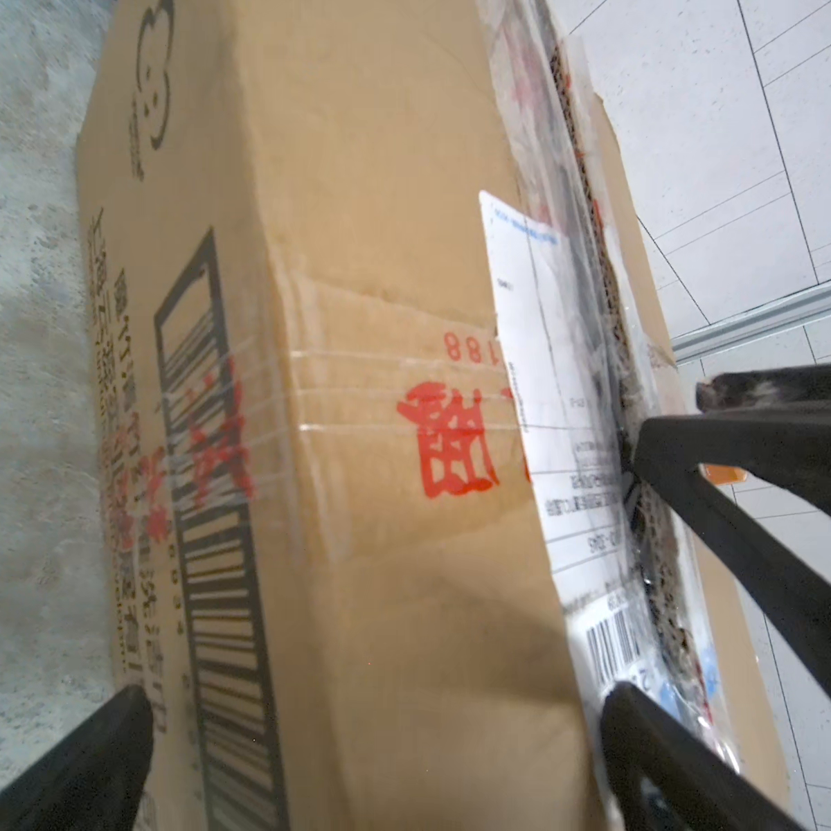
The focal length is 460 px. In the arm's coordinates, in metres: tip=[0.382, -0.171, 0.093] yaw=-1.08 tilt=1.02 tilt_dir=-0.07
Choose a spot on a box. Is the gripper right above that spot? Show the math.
Box: pixel (269, 180)
Going straight down, the gripper lands at: (369, 712)
Offset right in the image ≈ -0.046 m
Offset up in the image ≈ 0.073 m
Image right, in the arm's axes = (cos(yaw), sin(yaw)) = (cos(-1.08), sin(-1.08)) = (0.471, -0.882)
Image up, in the arm's axes = (-sin(yaw), cos(yaw)) = (0.882, 0.471)
Move = offset right · image right + offset up · image up = -0.046 · (0.471, -0.882) + 0.073 · (0.882, 0.471) = (0.043, 0.075) m
Target = tip + move = (0.382, -0.171) + (0.043, 0.075) = (0.425, -0.096) m
Distance to move = √(0.043² + 0.075²) = 0.086 m
Lined up (within 0.02 m)? 0.086 ≥ 0.02, so no
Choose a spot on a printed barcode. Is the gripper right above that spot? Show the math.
Printed barcode: pixel (611, 642)
Going straight down, the gripper lands at: (369, 712)
Offset right in the image ≈ 0.041 m
Offset up in the image ≈ 0.012 m
Image right, in the arm's axes = (cos(yaw), sin(yaw)) = (cos(-1.08), sin(-1.08)) = (0.471, -0.882)
Image up, in the arm's axes = (-sin(yaw), cos(yaw)) = (0.882, 0.471)
Move = offset right · image right + offset up · image up = 0.041 · (0.471, -0.882) + 0.012 · (0.882, 0.471) = (0.030, -0.031) m
Target = tip + move = (0.382, -0.171) + (0.030, -0.031) = (0.412, -0.202) m
Distance to move = √(0.030² + (-0.031)²) = 0.043 m
Lined up (within 0.02 m)? 0.043 ≥ 0.02, so no
